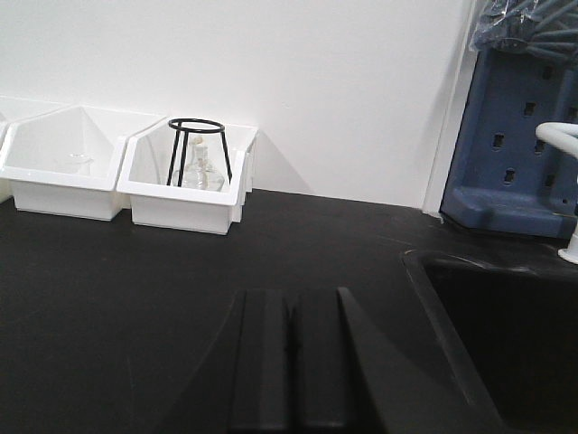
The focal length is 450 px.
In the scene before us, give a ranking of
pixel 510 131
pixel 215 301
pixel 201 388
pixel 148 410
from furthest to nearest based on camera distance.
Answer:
1. pixel 510 131
2. pixel 215 301
3. pixel 148 410
4. pixel 201 388

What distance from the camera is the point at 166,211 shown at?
0.59 metres

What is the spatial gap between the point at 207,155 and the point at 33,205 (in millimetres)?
241

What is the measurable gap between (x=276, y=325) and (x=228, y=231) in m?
0.53

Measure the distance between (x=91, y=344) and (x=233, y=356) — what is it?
34.3 cm

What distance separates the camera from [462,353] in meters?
0.42

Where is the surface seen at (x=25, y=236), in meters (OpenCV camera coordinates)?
(-0.315, 0.042, 0.542)

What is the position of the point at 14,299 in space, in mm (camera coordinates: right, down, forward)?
(-256, 92, 423)

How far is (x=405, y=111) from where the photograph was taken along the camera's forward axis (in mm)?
749

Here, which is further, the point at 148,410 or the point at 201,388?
the point at 148,410

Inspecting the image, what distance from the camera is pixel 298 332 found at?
0.09 meters

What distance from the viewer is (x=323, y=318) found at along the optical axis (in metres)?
0.10

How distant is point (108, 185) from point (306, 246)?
0.875 feet

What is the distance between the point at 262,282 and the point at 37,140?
1.289ft

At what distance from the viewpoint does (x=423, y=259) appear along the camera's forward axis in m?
0.60

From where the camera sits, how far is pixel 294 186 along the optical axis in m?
0.80

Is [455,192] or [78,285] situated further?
[455,192]

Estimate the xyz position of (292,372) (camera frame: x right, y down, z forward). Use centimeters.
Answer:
(0.1, 3.1, 8.1)

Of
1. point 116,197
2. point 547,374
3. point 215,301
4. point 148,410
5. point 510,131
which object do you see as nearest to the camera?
point 148,410

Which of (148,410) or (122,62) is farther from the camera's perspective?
(122,62)

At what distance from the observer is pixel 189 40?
72.4 cm

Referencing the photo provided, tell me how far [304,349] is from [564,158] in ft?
2.60

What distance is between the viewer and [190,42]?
0.73m
